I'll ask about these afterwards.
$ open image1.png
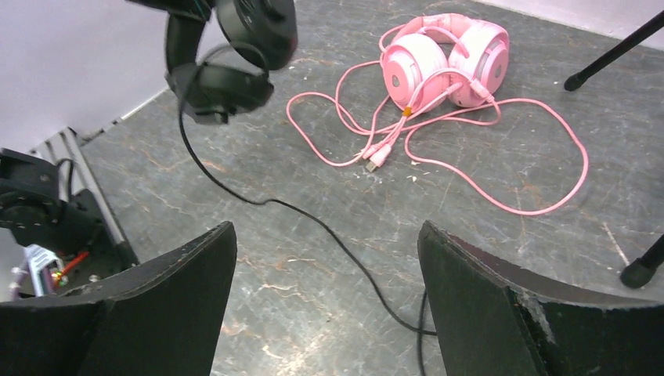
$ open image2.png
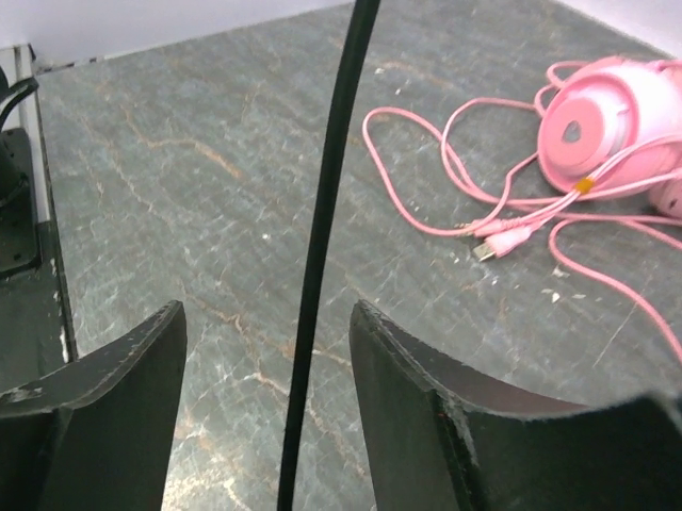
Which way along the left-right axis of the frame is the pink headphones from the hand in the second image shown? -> right
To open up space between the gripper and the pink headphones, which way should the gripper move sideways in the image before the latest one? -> left
